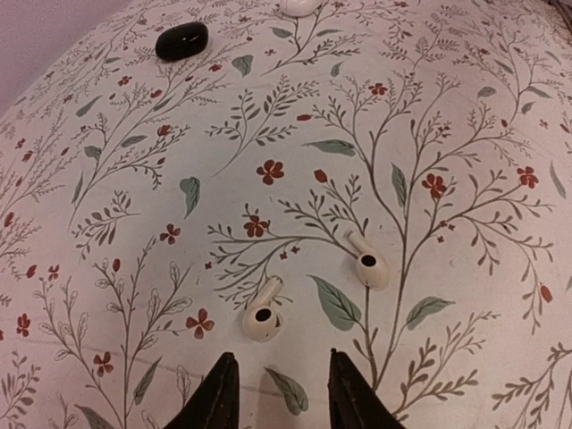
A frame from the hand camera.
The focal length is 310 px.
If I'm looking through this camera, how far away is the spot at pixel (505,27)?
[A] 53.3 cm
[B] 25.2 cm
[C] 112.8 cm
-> [B] 25.2 cm
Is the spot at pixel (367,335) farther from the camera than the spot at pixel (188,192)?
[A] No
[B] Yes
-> [A] No
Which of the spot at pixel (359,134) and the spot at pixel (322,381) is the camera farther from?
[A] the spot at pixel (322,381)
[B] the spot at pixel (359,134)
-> [B] the spot at pixel (359,134)
